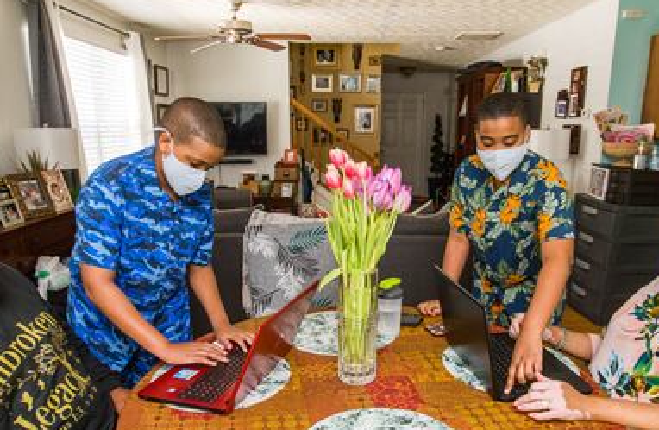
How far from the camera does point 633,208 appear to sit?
3432 mm

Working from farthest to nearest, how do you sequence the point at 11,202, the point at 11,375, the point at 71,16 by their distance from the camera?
the point at 71,16 > the point at 11,202 > the point at 11,375

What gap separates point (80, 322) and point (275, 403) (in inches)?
32.3

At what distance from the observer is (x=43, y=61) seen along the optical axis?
3.56 m

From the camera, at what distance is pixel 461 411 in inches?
40.0

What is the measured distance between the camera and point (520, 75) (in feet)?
19.3

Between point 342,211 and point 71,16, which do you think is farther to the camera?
point 71,16

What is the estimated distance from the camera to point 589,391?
3.61 ft

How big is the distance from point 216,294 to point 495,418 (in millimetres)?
1020

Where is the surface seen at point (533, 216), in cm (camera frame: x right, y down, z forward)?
(67, 1, 162)

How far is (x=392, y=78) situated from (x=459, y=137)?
2033mm

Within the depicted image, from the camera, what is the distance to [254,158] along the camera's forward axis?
664 centimetres

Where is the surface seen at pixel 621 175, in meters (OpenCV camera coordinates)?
(2.07, -0.27, 3.50)

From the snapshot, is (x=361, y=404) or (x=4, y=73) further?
(x=4, y=73)

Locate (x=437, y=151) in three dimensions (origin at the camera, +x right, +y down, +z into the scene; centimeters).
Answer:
(198, -115, 915)

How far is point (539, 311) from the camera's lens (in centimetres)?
126

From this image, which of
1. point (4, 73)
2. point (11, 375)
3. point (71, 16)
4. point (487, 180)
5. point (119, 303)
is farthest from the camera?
point (71, 16)

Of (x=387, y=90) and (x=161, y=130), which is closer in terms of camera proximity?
(x=161, y=130)

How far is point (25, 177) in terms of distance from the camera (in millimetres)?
3036

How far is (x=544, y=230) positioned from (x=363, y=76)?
6278 millimetres

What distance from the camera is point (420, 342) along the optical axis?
1376 millimetres

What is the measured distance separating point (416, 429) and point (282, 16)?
15.2 ft

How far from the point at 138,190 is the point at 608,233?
3296 millimetres
